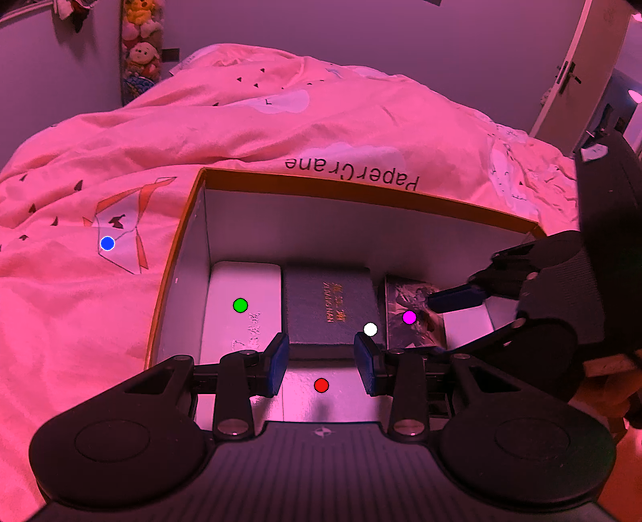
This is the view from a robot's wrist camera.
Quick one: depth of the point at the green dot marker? 21cm
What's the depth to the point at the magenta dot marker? 25cm
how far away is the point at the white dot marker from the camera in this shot 22cm
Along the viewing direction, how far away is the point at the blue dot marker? 21cm
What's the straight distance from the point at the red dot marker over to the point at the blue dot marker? 22cm
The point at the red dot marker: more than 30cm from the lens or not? no
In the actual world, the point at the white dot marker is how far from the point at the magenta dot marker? 5cm
